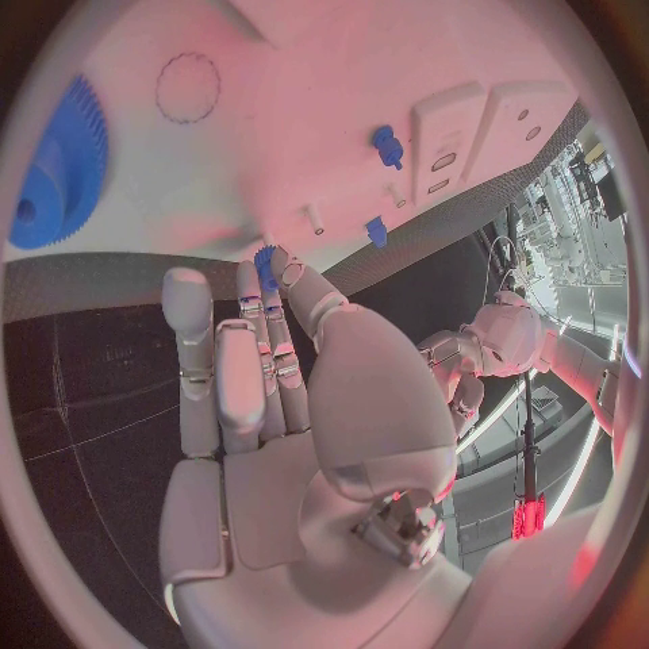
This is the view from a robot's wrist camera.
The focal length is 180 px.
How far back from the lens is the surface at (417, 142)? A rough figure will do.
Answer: I'd estimate 88 millimeters.
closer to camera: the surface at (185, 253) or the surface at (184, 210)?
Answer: I'd say the surface at (184, 210).
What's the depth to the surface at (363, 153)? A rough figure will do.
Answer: 96 millimeters or so.
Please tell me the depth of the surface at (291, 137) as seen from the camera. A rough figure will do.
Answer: Its depth is about 71 millimeters.
